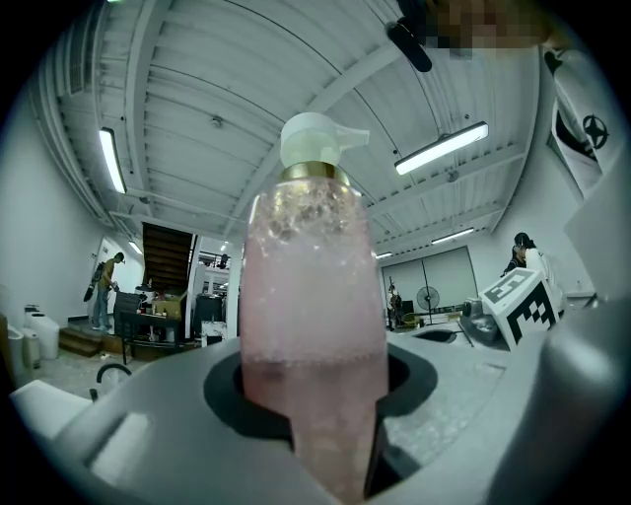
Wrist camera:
> How far from the surface at 220,164 is the surface at 422,291?
5.92 metres.
> For the surface at 422,291 and the surface at 213,341, whose distance to the camera is larger?
The surface at 422,291.
> Please report the distance between the lens and the surface at 186,197.
1.97 metres.
> what depth is the surface at 450,267 at
4.23 metres.
> What's the camera depth reading for the surface at 220,164?
1.54 metres.
